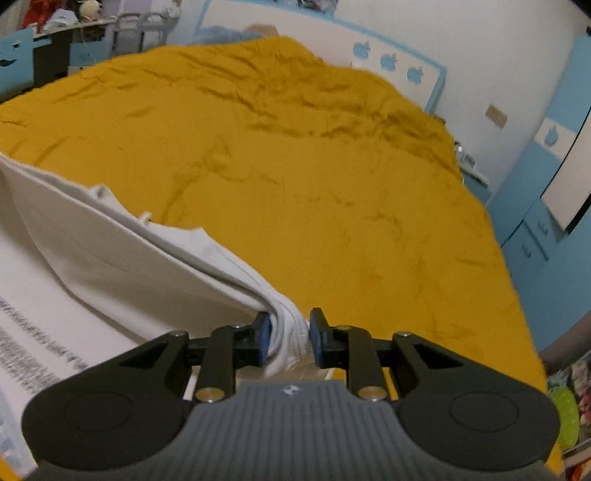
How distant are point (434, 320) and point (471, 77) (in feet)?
5.12

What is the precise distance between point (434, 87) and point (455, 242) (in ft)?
3.98

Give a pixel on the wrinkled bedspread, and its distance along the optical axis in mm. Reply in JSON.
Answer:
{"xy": [295, 155], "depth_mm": 489}

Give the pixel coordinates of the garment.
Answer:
(121, 267)

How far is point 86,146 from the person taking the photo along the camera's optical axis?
344 mm

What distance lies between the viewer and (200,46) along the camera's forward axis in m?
0.83

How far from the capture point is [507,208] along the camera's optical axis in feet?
4.38

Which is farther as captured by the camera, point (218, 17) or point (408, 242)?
point (218, 17)

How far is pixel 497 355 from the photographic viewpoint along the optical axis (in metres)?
0.29

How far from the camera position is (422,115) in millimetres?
997

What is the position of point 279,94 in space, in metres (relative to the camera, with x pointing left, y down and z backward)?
(0.051, -0.506, -0.804)

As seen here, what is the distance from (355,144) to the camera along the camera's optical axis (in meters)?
0.64

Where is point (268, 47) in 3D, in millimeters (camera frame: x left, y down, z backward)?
(107, -831, -918)

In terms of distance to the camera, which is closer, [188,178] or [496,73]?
[188,178]

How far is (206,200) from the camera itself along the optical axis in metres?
0.33

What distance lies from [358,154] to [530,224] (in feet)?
4.18

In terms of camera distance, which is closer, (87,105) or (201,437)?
(201,437)

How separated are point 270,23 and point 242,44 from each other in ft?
1.50

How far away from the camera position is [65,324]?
0.16 metres
